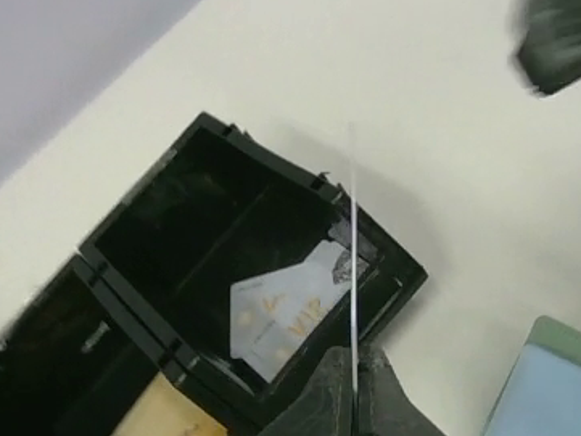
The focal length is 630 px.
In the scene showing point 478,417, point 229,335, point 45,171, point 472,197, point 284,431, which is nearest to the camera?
point 284,431

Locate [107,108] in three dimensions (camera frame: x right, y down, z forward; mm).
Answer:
(-179, -106, 655)

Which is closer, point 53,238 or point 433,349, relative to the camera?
point 433,349

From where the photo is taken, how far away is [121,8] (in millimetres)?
666

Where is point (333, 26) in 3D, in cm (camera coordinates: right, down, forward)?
(3.8, -16.0, 54.7)

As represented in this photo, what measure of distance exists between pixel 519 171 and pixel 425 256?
0.077 m

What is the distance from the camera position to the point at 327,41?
0.540m

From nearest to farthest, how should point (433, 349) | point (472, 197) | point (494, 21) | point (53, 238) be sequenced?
point (433, 349) → point (472, 197) → point (494, 21) → point (53, 238)

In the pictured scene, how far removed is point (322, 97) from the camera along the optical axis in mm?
502

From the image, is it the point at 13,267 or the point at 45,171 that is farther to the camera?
the point at 45,171

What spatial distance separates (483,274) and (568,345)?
0.085 metres

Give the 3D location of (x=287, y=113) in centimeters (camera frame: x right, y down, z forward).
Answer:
(-0.1, -8.2, 51.2)

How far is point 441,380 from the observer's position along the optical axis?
1.064 ft

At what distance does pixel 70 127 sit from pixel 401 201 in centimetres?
40.3

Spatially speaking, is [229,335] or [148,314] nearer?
[148,314]

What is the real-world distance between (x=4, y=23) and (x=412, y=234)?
45.1 cm

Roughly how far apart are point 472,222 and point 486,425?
0.129 metres

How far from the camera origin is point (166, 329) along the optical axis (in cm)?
33.4

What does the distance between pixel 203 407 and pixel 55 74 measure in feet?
1.518

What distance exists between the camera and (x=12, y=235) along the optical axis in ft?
2.016

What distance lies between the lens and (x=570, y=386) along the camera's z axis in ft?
0.856

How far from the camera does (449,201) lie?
0.386 metres

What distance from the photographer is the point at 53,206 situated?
0.605 metres
